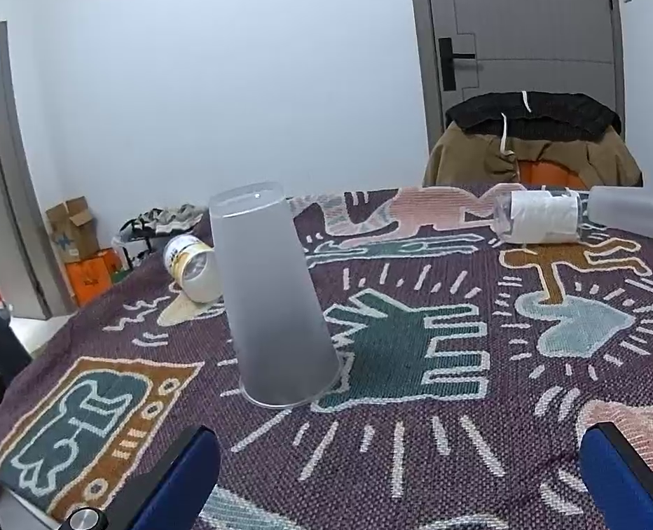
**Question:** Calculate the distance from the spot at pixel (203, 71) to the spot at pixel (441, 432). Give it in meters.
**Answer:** 2.087 m

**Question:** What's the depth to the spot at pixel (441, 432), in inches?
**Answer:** 9.9 in

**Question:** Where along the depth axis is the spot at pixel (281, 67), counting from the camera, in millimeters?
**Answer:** 1821 mm

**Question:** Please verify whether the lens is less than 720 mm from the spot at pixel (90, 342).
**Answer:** Yep

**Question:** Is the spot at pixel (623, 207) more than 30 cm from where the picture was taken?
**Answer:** Yep

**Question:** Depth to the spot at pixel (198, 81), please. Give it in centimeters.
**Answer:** 194.2 cm

